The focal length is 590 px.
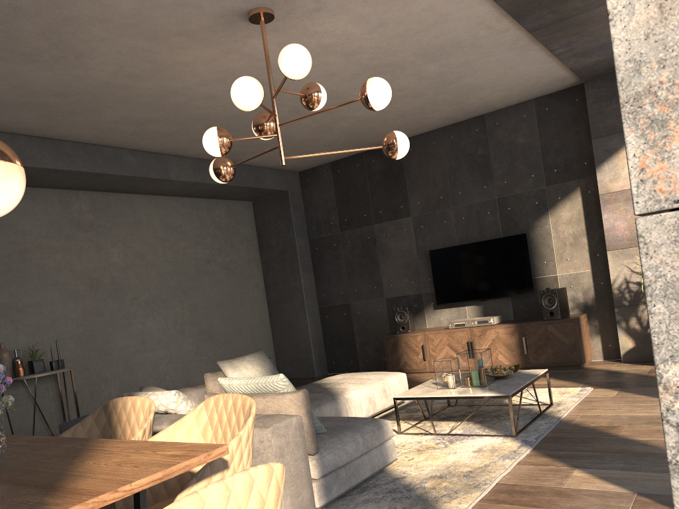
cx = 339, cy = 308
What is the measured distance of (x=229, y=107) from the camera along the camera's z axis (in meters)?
5.52

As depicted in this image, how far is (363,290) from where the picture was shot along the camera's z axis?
8.29 m

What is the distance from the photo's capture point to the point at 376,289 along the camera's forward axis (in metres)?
8.16

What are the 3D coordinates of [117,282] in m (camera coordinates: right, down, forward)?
(-2.62, -0.31, 6.91)

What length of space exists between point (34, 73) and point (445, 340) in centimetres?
495

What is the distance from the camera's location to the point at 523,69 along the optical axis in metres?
5.65

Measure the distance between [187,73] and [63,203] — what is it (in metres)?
2.72

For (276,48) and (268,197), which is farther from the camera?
(268,197)

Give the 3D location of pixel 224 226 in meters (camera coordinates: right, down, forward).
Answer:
(-1.65, -1.17, 8.41)

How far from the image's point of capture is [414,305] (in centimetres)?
785

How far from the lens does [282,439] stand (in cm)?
289

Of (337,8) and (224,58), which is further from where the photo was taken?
(224,58)

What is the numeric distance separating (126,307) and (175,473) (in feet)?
19.0

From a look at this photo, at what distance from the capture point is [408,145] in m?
3.93

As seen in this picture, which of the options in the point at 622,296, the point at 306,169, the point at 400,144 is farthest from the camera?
the point at 306,169

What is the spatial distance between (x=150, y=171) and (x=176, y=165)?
387mm

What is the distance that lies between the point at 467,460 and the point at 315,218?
5589 mm

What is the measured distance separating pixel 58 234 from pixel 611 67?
600 cm

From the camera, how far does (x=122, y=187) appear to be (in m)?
6.82

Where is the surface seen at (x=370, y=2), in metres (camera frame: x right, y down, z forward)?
(0.21, -2.03, 3.90)

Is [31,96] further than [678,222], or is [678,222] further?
[31,96]

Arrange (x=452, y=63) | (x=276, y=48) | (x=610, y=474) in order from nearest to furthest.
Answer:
(x=610, y=474) → (x=276, y=48) → (x=452, y=63)

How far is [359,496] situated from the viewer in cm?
332
